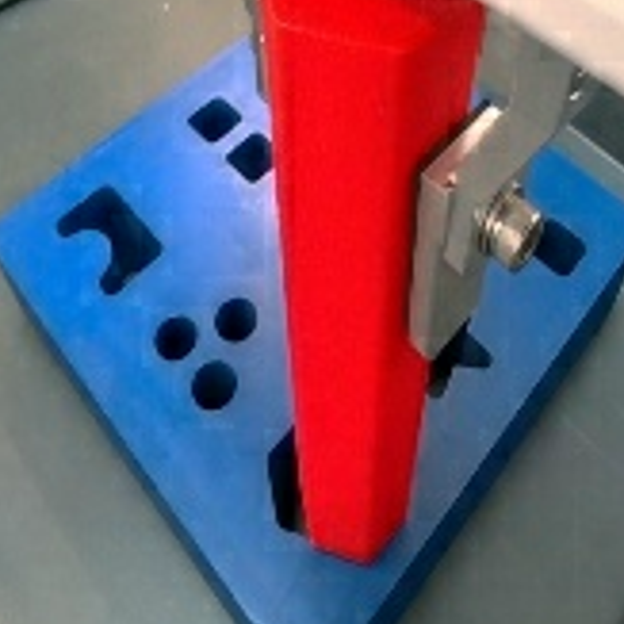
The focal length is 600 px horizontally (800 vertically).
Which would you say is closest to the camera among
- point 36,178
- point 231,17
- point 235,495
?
point 235,495

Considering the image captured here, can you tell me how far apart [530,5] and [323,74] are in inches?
1.55

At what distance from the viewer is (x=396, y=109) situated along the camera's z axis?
10.5 cm

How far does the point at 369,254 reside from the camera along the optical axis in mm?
124

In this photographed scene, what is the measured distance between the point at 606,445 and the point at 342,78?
23.5 cm

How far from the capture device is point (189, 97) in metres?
0.336

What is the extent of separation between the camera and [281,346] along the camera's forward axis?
0.835 feet

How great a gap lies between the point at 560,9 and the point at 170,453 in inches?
7.65

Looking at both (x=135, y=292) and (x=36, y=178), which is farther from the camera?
(x=36, y=178)

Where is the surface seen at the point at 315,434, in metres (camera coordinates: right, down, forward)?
(0.001, 0.026, 0.167)

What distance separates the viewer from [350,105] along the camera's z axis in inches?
4.20

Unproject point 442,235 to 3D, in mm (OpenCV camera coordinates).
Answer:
(26, -11, 117)

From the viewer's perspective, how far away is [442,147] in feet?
0.386

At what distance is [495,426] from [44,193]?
0.232m

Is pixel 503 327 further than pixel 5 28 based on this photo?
No

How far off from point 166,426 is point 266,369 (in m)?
0.043

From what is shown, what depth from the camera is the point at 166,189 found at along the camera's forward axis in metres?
0.303

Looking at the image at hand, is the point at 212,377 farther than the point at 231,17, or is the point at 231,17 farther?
the point at 231,17

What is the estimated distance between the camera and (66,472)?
287mm

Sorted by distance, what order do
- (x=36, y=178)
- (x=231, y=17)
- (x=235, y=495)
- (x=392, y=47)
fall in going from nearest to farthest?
(x=392, y=47)
(x=235, y=495)
(x=36, y=178)
(x=231, y=17)

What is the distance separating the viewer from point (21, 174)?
15.29 inches

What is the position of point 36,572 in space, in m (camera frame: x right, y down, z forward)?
(-0.122, 0.087, 0.264)

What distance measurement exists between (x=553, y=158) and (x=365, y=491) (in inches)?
7.53
